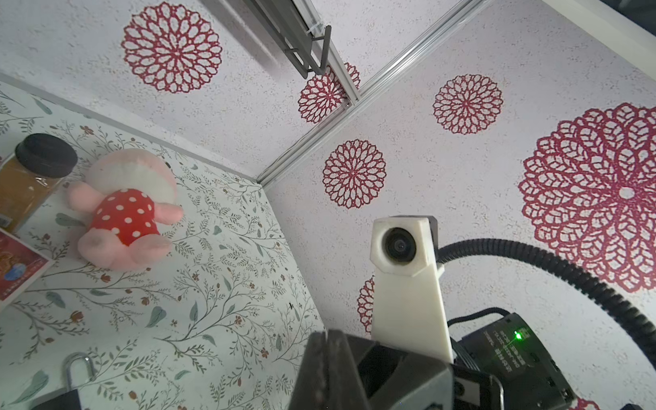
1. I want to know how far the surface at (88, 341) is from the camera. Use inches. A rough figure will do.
12 in
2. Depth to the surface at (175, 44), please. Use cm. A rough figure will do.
49 cm
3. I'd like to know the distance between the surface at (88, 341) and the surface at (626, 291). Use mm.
913 mm
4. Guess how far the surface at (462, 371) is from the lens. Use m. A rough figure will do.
0.15 m
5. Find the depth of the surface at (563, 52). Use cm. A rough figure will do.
66 cm
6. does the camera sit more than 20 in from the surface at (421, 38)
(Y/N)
Y
